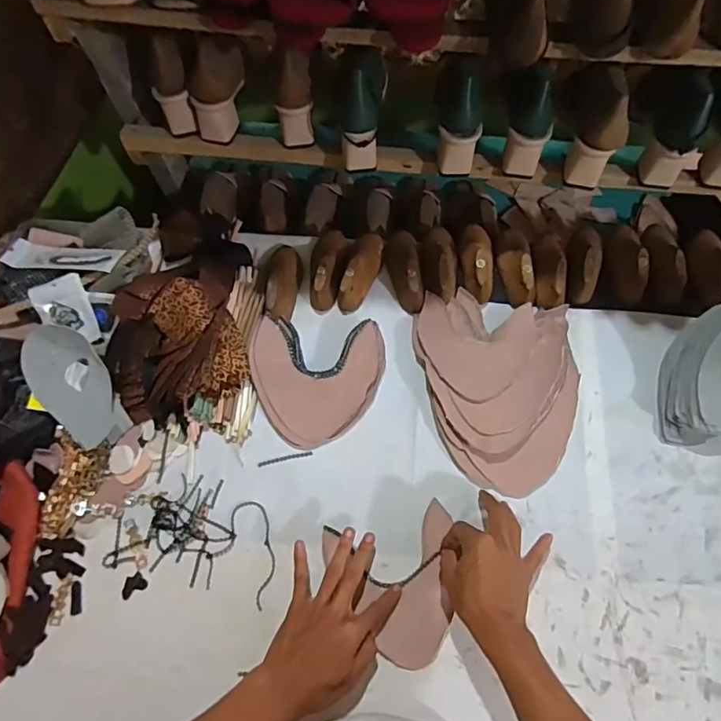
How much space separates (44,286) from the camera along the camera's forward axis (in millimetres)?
712

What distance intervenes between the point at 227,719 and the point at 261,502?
0.251m

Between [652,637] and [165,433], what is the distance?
2.079ft

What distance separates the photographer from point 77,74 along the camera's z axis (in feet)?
3.009

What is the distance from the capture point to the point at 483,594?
1.626ft

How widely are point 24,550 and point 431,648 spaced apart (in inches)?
19.60

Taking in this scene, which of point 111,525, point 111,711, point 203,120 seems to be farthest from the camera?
point 203,120

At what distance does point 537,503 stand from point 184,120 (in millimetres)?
709

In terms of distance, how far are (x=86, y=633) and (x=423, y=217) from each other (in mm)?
740

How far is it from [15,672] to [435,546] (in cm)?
49.4

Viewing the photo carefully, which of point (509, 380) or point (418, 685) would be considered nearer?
point (418, 685)

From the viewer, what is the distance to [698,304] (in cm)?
71.0

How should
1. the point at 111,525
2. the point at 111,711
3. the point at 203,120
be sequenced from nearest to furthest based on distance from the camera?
the point at 111,711, the point at 111,525, the point at 203,120

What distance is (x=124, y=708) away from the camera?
0.553 meters

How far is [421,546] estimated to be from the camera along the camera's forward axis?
0.610m

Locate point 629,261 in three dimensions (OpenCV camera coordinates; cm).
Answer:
(38.7, -14.2, 72.3)

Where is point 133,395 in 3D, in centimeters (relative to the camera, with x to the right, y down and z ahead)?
(-29.6, 4.6, 66.2)

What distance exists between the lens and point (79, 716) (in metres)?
0.551

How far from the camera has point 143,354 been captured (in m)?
0.670

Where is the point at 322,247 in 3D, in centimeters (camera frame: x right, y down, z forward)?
(-5.9, -17.5, 77.7)

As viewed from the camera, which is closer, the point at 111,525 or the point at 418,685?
the point at 418,685

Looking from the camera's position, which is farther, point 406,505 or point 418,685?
point 406,505

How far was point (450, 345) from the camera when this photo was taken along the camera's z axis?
68.3 cm
